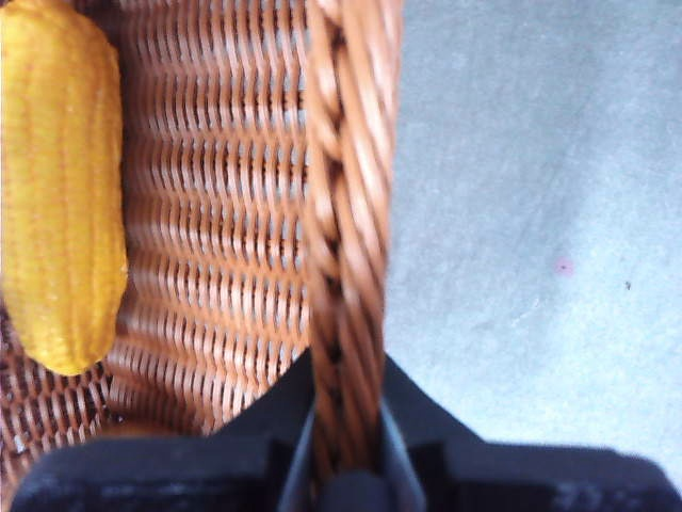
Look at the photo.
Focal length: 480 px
<question>i need the depth for the spot at (32,187)
I need it in cm. Use a full sentence.</question>
<answer>The distance between the lens and the spot at (32,187) is 18.7 centimeters.</answer>
<question>For the log: distance between the spot at (32,187) and the spot at (279,493)? I need it in cm. Use a full sentence.</question>
<answer>The straight-line distance between the spot at (32,187) and the spot at (279,493) is 17.9 centimeters.</answer>
<question>Give me the range from the camera to the yellow corn at pixel (59,191). I need it in cm. Use a full sentence.</question>
<answer>As far as I can tell, the yellow corn at pixel (59,191) is 19.0 centimeters from the camera.</answer>
<question>how far between the yellow corn at pixel (59,191) and the spot at (87,300)
I need it in cm. Use a full sentence.</question>
<answer>In the real scene, the yellow corn at pixel (59,191) and the spot at (87,300) are separated by 4.6 centimeters, point to point.</answer>
<question>Determine whether the spot at (497,258) is located at a distance greater than 56 centimeters from the camera. (yes/no)</question>
<answer>No</answer>
<question>How far are the spot at (130,59) and the spot at (342,61) from each other? I need it in cm. Use a full sentence.</question>
<answer>The distance separating the spot at (130,59) and the spot at (342,61) is roughly 15.7 centimeters.</answer>
<question>Depth of the spot at (130,59) from the viewer? I need it in cm. Use a full sentence.</question>
<answer>The spot at (130,59) sits 20.1 centimeters from the camera.</answer>
<question>Going by depth from the camera, is the spot at (609,459) the nearer one relative to the spot at (342,61)? (yes/no)</question>
<answer>Yes</answer>
